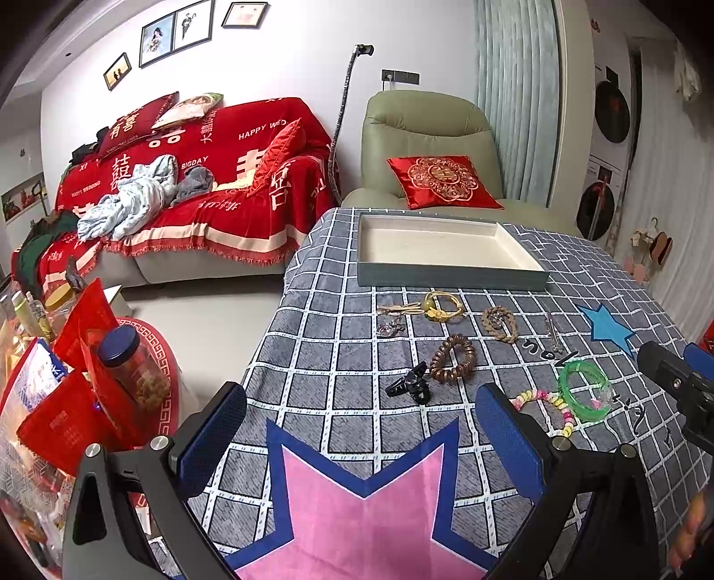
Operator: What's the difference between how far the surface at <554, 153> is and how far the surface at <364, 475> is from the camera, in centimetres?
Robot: The surface at <554, 153> is 81.9 centimeters farther back.
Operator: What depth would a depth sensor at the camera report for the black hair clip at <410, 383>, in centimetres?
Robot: I'd say 21.8 centimeters.
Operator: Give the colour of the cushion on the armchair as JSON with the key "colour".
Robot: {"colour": "red"}
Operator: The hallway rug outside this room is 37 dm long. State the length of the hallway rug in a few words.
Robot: 37 dm
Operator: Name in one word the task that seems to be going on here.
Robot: Tidying
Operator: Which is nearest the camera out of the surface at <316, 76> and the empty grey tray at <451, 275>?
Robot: The empty grey tray at <451, 275> is closer.
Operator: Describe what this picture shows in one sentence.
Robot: Black gripper jaws are in front of a cloth-covered table with bracelets, other small accessories and an open empty box on it, in a living room with a sofa and an armchair.
